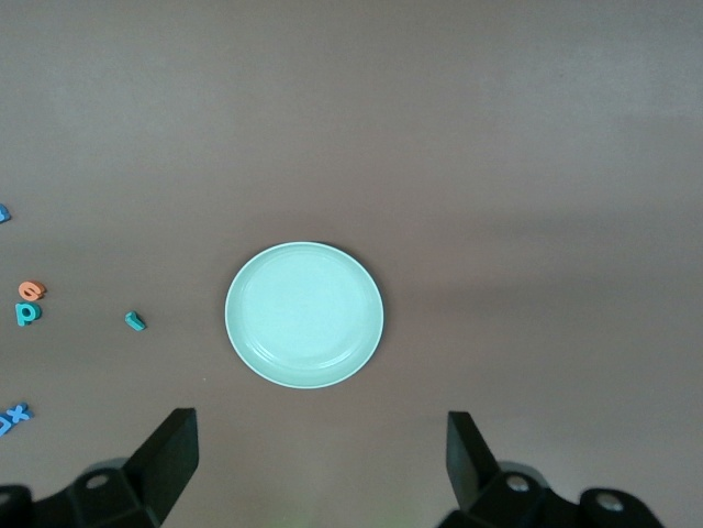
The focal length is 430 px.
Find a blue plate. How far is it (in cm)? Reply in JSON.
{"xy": [303, 307], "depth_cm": 55.2}
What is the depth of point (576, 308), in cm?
55.9
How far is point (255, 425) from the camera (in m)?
0.605
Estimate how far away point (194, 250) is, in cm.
53.3
